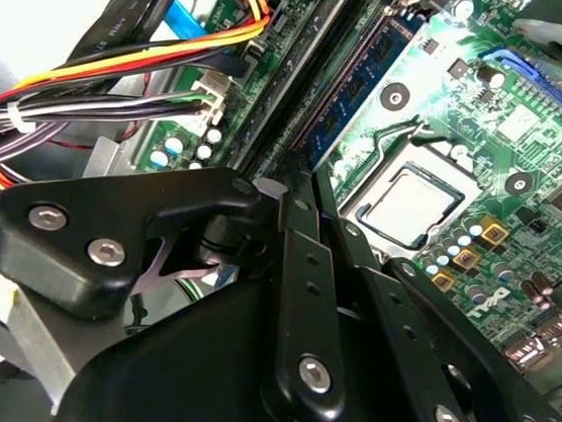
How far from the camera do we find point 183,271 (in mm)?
108

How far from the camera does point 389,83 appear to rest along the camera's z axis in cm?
16.4

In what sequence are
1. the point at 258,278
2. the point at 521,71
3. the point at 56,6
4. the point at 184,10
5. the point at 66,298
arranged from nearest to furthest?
the point at 66,298 < the point at 258,278 < the point at 184,10 < the point at 521,71 < the point at 56,6

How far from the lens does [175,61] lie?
11.5cm

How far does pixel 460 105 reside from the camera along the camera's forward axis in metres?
0.169

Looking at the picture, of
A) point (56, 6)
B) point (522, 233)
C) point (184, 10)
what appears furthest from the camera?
point (522, 233)

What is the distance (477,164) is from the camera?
183 mm

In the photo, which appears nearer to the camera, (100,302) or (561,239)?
(100,302)

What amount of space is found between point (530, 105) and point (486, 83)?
0.026m

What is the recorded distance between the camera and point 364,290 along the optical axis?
0.328 feet

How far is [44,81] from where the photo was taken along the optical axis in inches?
4.46

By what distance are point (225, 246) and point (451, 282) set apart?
0.146 metres

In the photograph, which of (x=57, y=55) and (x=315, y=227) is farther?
(x=57, y=55)

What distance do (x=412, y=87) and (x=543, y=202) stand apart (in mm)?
90

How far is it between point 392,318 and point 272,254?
0.102 feet

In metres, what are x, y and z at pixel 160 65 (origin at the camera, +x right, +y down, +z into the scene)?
(-0.035, -0.042, 0.114)

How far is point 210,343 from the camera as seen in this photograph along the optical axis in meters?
0.071

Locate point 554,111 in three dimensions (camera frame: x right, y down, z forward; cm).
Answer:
(11.5, -4.2, 16.9)

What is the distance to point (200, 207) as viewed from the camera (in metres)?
0.102

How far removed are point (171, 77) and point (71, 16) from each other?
0.170 ft

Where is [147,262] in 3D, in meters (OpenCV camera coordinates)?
(-0.033, 0.013, 0.097)

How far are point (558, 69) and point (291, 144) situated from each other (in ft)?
0.317

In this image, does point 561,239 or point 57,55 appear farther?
point 561,239
